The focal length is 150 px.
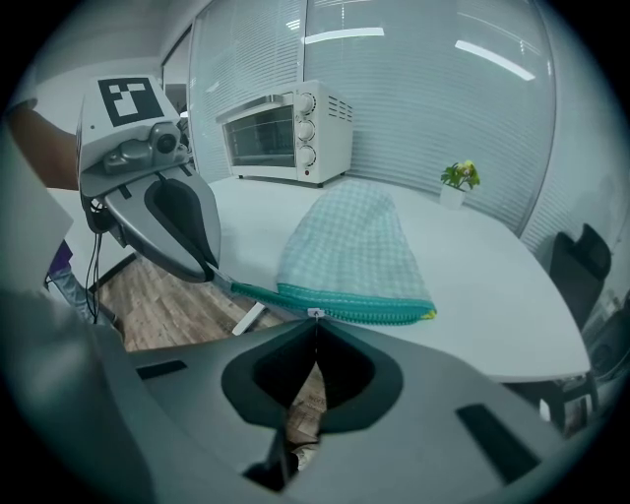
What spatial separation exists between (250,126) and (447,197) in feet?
2.088

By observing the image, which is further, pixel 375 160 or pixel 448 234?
pixel 375 160

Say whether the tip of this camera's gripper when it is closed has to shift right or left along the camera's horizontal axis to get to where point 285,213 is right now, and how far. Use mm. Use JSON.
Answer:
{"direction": "left", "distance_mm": 53}

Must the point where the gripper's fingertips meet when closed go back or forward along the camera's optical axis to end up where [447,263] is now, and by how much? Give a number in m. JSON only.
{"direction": "forward", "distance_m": 0.060}

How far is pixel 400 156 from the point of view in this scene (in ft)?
1.512

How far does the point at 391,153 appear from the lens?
1.538ft

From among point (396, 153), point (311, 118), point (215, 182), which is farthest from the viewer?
point (215, 182)

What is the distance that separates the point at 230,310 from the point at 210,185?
2.642 ft

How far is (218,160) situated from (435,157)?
49.32 inches

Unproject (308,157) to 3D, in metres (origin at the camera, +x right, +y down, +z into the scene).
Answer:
(-0.020, -0.232, 0.332)

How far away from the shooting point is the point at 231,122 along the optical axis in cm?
36.2

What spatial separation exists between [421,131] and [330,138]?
1.189 ft

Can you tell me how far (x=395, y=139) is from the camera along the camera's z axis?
43.5 cm

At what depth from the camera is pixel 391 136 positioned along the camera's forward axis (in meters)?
0.435

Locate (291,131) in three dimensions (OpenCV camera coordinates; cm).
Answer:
(-6.4, -30.7, 32.0)

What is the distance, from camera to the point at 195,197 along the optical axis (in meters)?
0.103

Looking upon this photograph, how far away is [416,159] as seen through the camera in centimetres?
43.9

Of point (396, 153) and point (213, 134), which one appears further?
point (213, 134)

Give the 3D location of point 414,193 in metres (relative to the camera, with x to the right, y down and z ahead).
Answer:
(0.342, -0.200, 0.445)

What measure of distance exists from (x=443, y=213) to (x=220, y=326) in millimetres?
1239

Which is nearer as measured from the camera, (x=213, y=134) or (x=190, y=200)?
(x=190, y=200)

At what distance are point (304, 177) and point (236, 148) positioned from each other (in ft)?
1.025

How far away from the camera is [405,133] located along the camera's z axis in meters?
0.406

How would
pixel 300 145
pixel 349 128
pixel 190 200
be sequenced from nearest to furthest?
pixel 190 200 → pixel 300 145 → pixel 349 128

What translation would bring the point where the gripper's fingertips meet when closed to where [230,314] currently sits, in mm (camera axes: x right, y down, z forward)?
(-575, 380, 774)

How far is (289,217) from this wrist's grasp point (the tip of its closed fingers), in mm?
205

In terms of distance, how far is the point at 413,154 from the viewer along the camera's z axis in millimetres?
433
